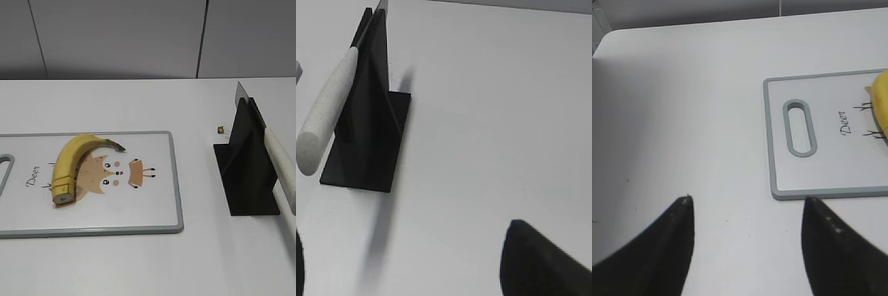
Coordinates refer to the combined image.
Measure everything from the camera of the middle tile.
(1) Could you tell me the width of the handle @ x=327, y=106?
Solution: 0.8 inches
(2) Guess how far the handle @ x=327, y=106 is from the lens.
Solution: 11.4 inches
